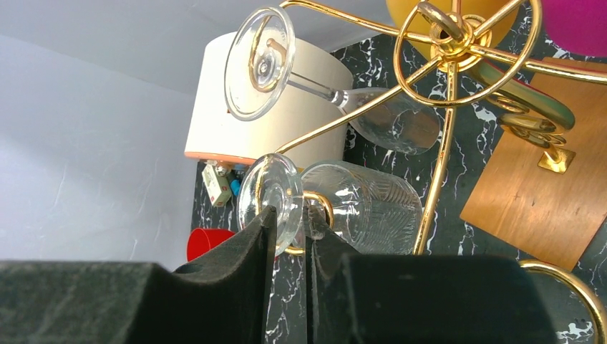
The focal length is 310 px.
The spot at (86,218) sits 77 centimeters from the camera.
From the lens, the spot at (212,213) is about 85 centimeters away.
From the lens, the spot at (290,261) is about 62 centimeters away.
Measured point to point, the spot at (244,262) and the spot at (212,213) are 81 centimeters apart.
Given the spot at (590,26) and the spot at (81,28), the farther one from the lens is the spot at (81,28).
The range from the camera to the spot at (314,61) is 41 centimeters.
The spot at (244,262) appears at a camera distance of 8 centimeters.
